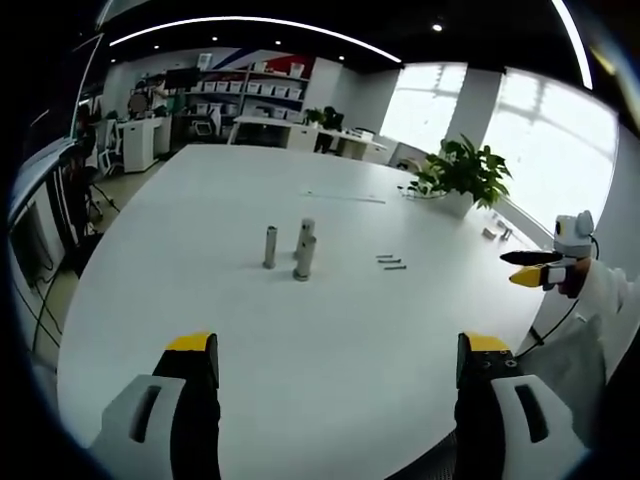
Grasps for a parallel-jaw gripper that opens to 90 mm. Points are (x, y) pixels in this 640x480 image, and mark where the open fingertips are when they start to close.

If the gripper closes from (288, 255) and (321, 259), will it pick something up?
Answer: Yes

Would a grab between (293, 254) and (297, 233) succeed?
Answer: No

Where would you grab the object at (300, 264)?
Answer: [[286, 264], [323, 251]]

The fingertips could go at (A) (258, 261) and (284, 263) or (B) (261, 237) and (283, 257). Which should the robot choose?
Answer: B

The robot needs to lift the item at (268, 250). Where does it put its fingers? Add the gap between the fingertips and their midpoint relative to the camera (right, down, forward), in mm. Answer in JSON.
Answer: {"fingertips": [[258, 246], [282, 248]], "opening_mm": 34, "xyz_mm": [-87, 4, 283]}

